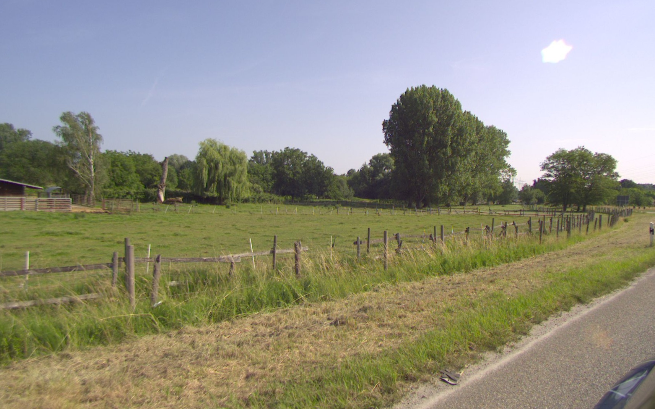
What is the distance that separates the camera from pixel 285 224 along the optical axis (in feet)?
138

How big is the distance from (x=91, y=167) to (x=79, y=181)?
3.69m

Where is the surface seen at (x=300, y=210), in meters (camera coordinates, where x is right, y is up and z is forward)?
(-5.22, -1.09, 72.69)

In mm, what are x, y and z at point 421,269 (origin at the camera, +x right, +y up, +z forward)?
(2596, -1731, 10563)

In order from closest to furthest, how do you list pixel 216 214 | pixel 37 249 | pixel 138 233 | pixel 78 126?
pixel 37 249, pixel 138 233, pixel 216 214, pixel 78 126

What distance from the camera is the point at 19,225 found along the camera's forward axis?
31.4 meters

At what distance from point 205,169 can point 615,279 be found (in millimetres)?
70718

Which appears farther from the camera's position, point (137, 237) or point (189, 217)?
point (189, 217)

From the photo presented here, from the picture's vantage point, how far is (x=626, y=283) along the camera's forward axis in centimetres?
739

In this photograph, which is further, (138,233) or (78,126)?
(78,126)

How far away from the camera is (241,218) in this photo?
48.0 m

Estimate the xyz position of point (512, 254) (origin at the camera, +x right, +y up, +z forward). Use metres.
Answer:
(6.80, -1.76, 14.21)

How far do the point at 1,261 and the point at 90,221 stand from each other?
75.4 ft

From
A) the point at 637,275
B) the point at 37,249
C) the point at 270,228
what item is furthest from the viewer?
the point at 270,228

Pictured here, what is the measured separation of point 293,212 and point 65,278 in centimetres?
5279

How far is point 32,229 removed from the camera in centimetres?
2797

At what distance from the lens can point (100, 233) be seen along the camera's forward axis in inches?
1105

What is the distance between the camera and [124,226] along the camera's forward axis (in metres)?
34.4

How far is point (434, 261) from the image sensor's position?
35.7 feet

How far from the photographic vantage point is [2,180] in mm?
43266

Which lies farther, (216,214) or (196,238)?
(216,214)

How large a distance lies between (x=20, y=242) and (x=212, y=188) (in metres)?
52.3

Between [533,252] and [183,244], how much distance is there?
1913 cm
